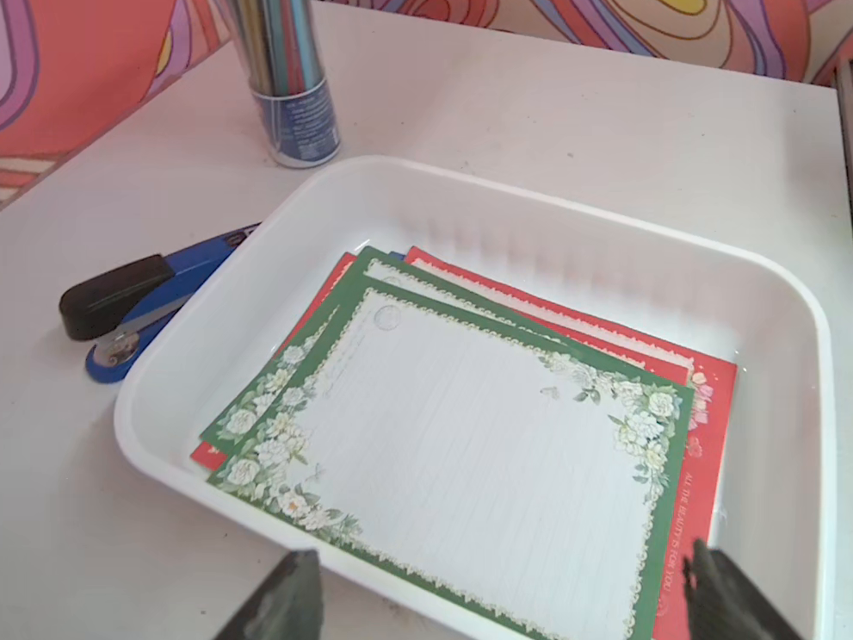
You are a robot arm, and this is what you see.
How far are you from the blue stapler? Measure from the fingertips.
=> around 0.368 metres
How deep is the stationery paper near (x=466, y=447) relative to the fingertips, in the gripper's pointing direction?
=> around 0.204 metres
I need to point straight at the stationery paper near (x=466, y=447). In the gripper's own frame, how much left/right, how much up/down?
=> 0.021 metres to the left, 0.168 metres down
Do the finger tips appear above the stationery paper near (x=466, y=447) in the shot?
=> no
